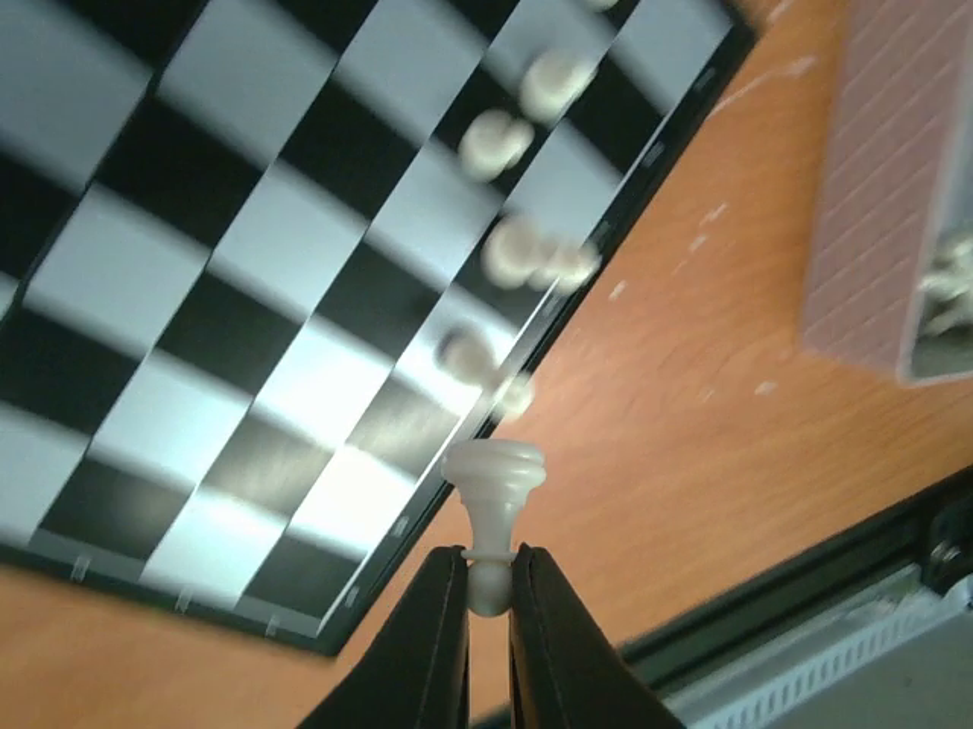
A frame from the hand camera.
Set the gripper width for the pawn at (555,79): how wide is it (inches)?
Answer: ~0.9 inches
